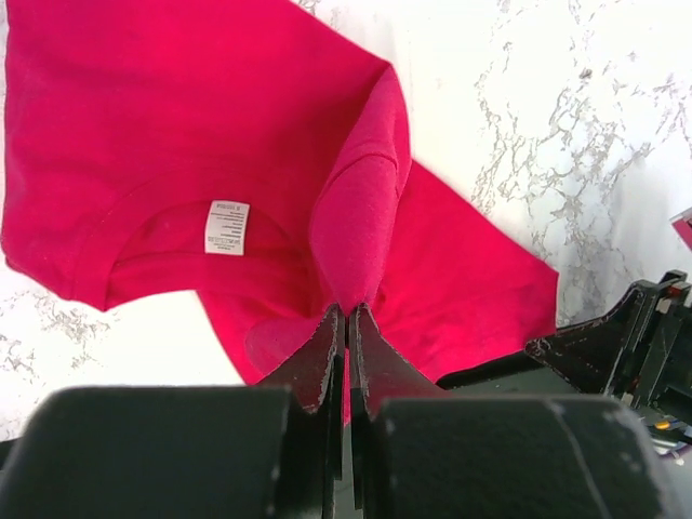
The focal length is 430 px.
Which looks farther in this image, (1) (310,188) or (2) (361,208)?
(1) (310,188)

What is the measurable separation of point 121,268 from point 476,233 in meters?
0.269

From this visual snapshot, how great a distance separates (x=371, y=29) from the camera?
303 millimetres

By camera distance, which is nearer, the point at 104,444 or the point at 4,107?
the point at 104,444

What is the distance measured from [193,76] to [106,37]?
50 mm

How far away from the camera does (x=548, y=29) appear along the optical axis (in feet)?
1.112

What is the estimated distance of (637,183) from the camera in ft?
1.294

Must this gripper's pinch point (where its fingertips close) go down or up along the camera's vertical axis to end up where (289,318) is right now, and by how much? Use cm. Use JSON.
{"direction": "down", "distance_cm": 2.3}

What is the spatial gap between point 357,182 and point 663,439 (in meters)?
0.500

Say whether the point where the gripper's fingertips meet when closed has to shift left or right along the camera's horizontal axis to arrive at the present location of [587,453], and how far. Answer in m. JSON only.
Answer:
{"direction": "right", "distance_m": 0.019}

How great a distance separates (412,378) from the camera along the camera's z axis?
0.273 ft

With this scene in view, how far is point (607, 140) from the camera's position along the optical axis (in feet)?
1.233

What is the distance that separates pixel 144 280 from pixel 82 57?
0.457 ft

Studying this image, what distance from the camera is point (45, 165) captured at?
25.1 centimetres

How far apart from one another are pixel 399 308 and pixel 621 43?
0.972 feet

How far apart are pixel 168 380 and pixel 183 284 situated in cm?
7.9

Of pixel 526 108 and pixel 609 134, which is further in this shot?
pixel 609 134

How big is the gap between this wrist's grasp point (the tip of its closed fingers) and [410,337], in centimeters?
22.2

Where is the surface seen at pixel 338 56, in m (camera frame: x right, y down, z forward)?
(-0.009, -0.139, 0.287)

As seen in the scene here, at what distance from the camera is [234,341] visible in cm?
31.5

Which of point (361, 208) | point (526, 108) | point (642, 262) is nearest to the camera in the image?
point (361, 208)

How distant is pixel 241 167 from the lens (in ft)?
0.921

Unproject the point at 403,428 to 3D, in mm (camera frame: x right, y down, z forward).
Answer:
(4, 13, 32)

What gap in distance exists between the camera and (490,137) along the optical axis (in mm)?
345

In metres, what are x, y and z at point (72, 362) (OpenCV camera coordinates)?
(-0.197, 0.072, 0.296)

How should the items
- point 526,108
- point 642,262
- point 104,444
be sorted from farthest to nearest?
1. point 642,262
2. point 526,108
3. point 104,444

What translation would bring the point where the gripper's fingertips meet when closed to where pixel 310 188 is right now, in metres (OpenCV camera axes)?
(-0.027, -0.069, 0.144)
